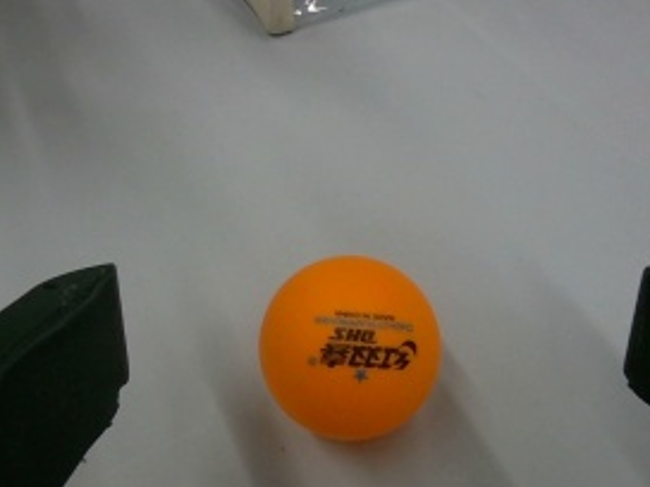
Does the width of the orange ball exceed 2 centimeters? Write 1 for yes and 0 for no.
Answer: 1
What's the depth of the orange ball in this frame (cm)? Number only.
Answer: 9.6
